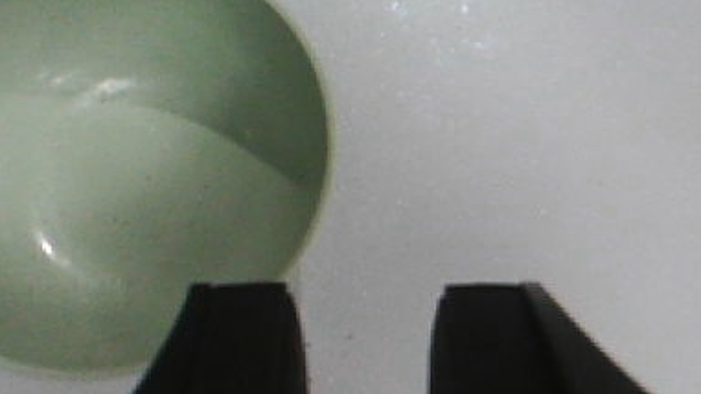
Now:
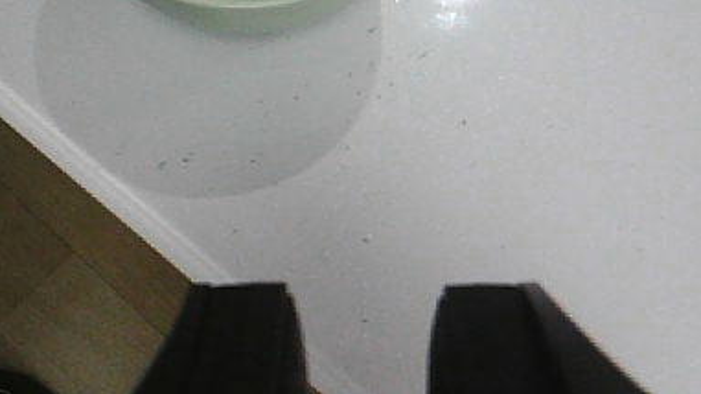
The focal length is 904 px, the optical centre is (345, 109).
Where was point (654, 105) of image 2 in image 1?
hidden
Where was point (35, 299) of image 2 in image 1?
hidden
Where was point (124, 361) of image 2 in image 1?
out of view
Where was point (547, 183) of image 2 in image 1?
out of view
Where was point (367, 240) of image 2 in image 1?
out of view
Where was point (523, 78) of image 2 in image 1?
hidden
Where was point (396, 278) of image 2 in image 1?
out of view
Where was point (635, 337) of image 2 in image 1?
out of view
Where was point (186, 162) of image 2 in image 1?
out of view
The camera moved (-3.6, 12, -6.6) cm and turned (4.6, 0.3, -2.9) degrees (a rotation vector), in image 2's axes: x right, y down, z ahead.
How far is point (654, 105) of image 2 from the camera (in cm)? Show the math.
Match in image 1: hidden, so can't triangulate
Estimated depth ≈ 36.1 cm
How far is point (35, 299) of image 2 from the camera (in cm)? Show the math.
Match in image 1: hidden, so can't triangulate
Estimated depth ≈ 104.1 cm
